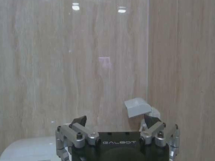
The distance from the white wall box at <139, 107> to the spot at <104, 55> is 264 millimeters.
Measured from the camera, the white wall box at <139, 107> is 497 millimeters away.
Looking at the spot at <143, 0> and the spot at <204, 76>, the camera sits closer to the spot at <204, 76>.
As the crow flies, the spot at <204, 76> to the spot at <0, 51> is 801 millimeters.
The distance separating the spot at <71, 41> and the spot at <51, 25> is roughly 111 millimeters.
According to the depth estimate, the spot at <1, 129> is 576 millimeters from the camera.
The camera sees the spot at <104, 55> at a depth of 623 millimeters.
